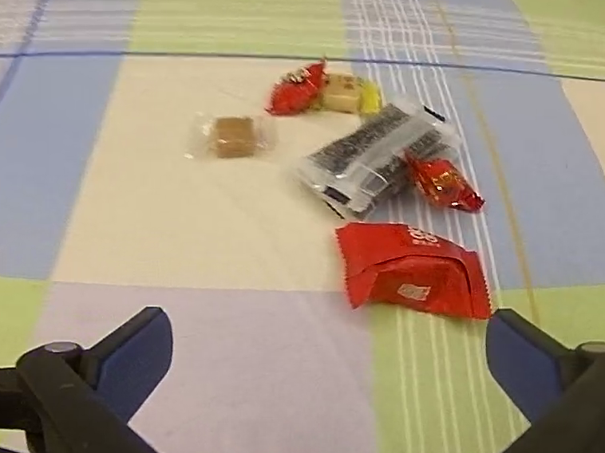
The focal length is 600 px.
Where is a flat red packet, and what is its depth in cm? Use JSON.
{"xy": [409, 273], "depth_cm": 24.4}
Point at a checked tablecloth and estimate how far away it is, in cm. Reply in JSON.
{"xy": [201, 3], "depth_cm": 41.8}
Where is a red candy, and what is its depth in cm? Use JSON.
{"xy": [444, 183], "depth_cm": 28.2}
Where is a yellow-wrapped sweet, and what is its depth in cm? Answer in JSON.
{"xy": [345, 89], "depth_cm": 34.5}
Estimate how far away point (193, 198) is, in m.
0.291
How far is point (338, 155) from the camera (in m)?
0.294
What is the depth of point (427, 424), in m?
0.219
